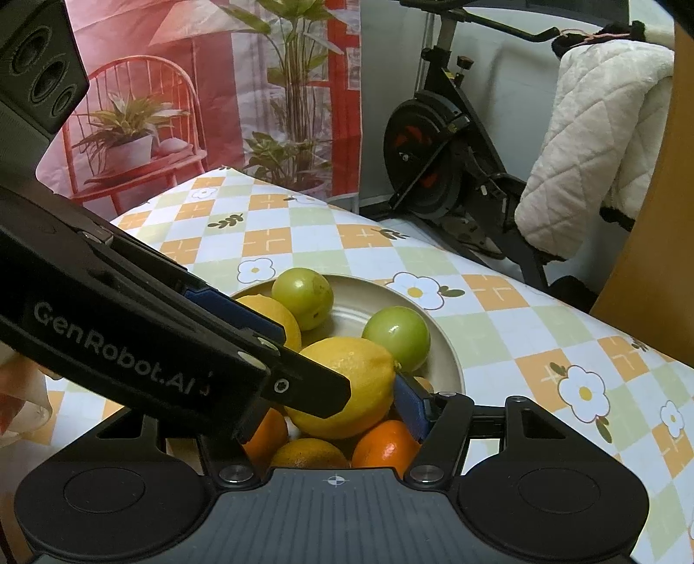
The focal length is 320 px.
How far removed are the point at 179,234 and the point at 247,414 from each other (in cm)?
37.7

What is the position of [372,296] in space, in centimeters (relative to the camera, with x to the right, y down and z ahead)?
(3.1, -0.5, 25.6)

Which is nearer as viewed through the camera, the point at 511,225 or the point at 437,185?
the point at 511,225

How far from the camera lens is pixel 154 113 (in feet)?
2.21

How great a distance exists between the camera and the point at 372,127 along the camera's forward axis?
125.6cm

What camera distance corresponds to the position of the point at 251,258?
0.34 m

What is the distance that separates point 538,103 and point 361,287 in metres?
1.12

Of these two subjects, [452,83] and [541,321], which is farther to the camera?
[452,83]

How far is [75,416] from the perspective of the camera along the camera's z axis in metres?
0.19

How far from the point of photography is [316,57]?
0.75 m

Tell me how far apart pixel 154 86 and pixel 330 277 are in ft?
2.68

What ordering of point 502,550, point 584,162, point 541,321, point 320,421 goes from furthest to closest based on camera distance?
point 584,162 > point 541,321 > point 320,421 > point 502,550

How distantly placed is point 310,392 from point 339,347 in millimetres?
43

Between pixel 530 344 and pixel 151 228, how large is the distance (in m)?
0.48

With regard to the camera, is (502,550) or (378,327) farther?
(378,327)

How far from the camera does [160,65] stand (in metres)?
0.59

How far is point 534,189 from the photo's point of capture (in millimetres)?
530

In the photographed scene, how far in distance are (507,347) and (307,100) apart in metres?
0.91

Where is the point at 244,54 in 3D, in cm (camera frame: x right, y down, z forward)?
(-24.5, -68.5, 67.2)

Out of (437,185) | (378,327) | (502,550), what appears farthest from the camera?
(437,185)

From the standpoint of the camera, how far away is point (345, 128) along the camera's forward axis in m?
0.94

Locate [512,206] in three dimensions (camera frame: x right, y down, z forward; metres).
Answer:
(0.508, -0.274, 0.789)

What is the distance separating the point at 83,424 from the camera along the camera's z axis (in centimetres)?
19.0
